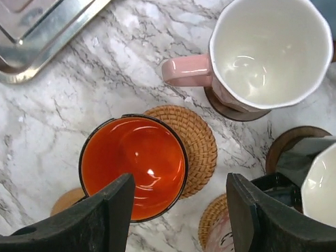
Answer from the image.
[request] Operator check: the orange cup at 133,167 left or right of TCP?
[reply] left
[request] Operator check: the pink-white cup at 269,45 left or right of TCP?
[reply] right
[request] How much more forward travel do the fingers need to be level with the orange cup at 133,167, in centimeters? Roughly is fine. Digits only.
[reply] 8
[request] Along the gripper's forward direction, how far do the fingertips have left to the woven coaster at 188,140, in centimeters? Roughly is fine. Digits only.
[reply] 11
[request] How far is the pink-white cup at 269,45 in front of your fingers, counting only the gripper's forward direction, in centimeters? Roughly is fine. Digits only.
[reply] 14
